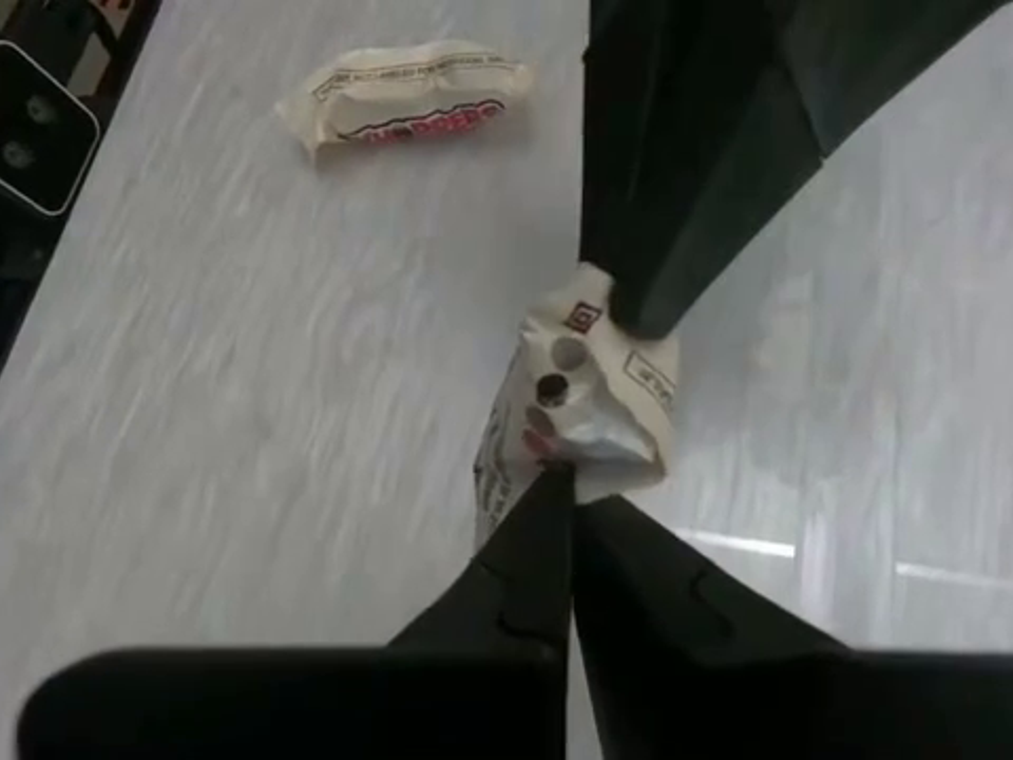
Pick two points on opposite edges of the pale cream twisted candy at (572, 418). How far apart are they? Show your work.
Real span ≈ 2.6 cm
Edges: (497, 392), (670, 453)
Apparent span = √((670 - 497)² + (453 - 392)²) = 183 px
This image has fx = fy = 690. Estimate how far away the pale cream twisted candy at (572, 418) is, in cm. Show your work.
Depth = focal length · real span / apparent span = 690 · 2.6 / 183 = 9.8 cm
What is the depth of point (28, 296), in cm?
23.2
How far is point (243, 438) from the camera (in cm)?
20.0
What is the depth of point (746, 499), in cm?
17.5
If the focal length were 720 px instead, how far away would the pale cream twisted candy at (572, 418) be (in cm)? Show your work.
Depth = focal length · real span / apparent span = 720 · 2.6 / 183 = 10.2 cm
